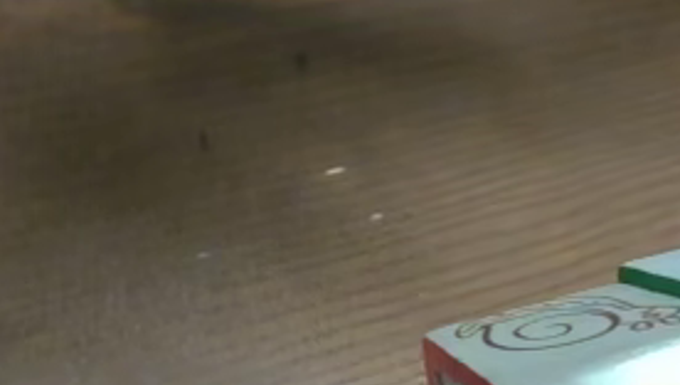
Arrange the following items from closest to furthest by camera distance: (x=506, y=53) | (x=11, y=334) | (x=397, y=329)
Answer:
(x=11, y=334), (x=397, y=329), (x=506, y=53)

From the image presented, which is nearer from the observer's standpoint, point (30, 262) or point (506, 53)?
point (30, 262)

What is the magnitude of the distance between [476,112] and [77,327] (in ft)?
0.430

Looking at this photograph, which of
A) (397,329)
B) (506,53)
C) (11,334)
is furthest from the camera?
(506,53)

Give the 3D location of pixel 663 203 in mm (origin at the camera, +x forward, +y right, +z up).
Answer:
(260, 109, -4)

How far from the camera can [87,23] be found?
230 millimetres

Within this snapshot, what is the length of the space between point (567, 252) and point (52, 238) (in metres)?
0.150

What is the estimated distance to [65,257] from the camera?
0.218 metres

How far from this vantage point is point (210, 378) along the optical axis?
220mm

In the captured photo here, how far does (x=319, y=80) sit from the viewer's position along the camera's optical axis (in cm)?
24.2

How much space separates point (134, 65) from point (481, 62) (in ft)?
0.347

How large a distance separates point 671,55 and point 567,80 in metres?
0.044

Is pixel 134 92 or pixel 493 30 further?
pixel 493 30

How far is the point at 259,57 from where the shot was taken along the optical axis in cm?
23.9

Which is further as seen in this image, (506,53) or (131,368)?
(506,53)

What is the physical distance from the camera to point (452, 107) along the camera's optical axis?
0.249 m

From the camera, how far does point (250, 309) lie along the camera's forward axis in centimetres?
22.5

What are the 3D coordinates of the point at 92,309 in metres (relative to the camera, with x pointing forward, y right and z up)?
(0.217, -0.064, -0.030)

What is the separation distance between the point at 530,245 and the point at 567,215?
1.7 centimetres

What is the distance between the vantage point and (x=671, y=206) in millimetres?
260

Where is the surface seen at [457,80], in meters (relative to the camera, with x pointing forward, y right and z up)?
(0.251, 0.038, 0.036)

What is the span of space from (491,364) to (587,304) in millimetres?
21

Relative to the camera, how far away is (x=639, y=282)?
0.341 feet
